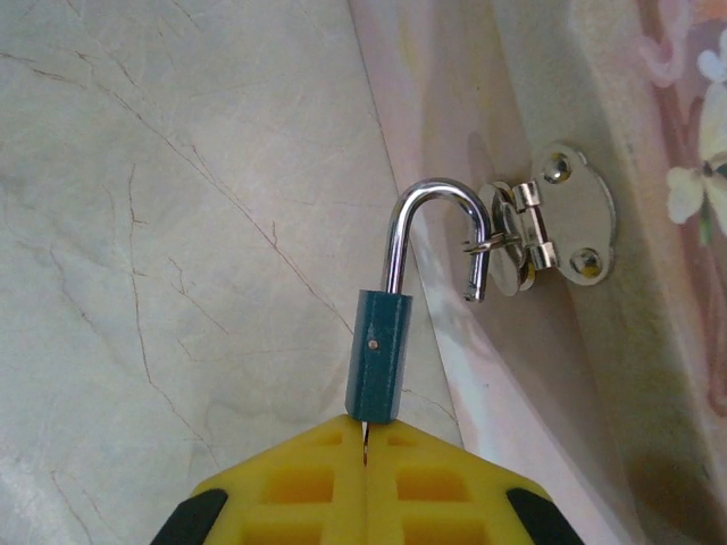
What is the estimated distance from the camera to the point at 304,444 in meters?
0.079

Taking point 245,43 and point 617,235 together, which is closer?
point 617,235

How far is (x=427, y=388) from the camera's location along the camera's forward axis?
0.141m

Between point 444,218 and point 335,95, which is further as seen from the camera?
point 335,95

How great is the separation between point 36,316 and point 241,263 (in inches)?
2.13

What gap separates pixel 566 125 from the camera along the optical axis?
6.6 cm

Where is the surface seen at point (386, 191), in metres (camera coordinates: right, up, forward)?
(0.009, 0.027, 0.145)

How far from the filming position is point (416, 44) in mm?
109

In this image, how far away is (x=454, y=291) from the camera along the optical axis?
0.124 m

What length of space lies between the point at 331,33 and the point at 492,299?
103 mm

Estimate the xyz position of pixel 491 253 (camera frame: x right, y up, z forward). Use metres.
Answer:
(0.028, 0.004, 0.092)

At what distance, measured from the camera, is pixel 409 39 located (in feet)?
0.368

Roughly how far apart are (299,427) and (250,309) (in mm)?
37

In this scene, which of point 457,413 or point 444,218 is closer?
point 444,218

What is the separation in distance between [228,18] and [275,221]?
0.066m

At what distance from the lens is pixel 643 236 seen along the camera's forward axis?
0.205 feet

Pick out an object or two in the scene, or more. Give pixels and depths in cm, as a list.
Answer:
- hasp [546,234]: 7.4 cm
- thin key blade [366,430]: 8.4 cm
- small blue padlock [377,353]: 8.5 cm

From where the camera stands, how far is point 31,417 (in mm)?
113
